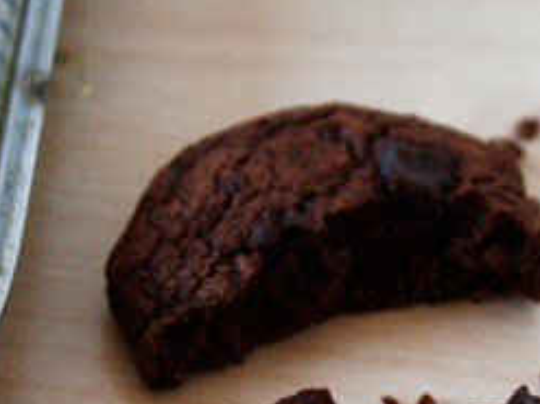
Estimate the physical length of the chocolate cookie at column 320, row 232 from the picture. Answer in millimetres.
around 68 millimetres
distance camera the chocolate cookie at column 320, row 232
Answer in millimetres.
around 419 millimetres
